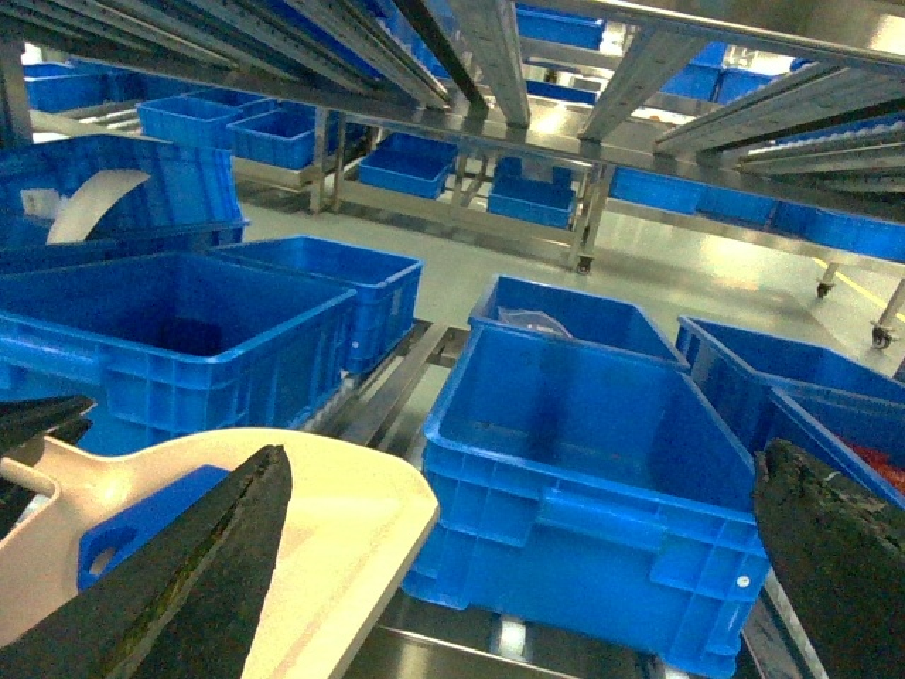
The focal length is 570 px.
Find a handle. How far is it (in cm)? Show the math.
Pixel: (591, 517)
Endpoints: (540, 504), (665, 535)
Apparent size = √((665 − 540)² + (535 − 504)²) = 129 px
Actual size ≈ 10.2 cm
Depth = focal length × actual size / apparent size = 570 × 10.2 / 129 = 45.1 cm
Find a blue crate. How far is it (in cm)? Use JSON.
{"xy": [591, 484], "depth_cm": 46.1}
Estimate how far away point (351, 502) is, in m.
0.389
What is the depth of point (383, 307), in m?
1.032
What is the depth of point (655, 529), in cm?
45.2
